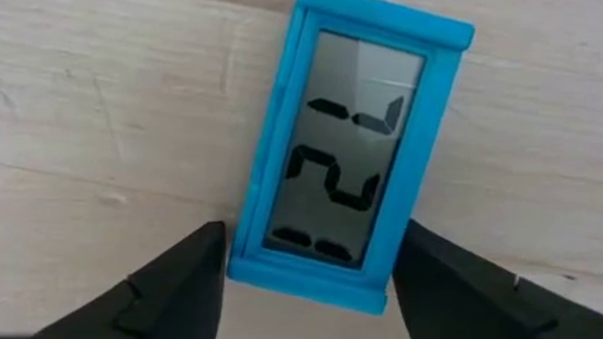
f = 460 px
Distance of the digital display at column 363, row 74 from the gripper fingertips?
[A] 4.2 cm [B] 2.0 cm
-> [A] 4.2 cm
